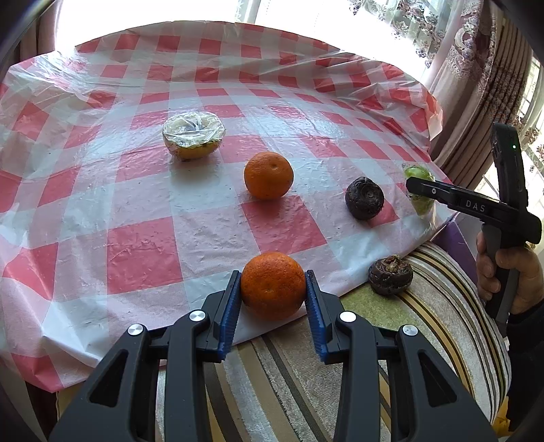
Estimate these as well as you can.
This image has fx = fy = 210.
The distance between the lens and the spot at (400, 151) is 36.5 centimeters.
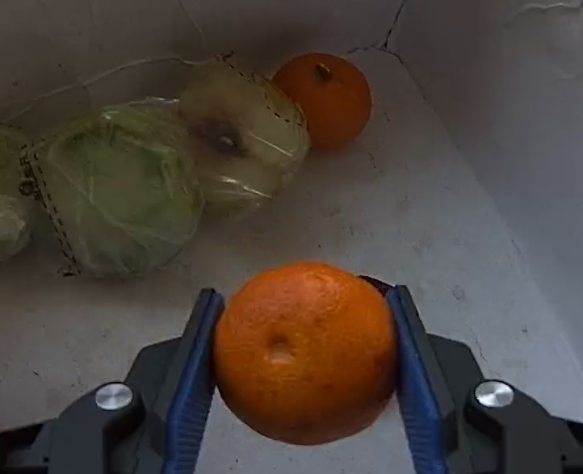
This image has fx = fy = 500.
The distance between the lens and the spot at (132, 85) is 20.8 centimeters.
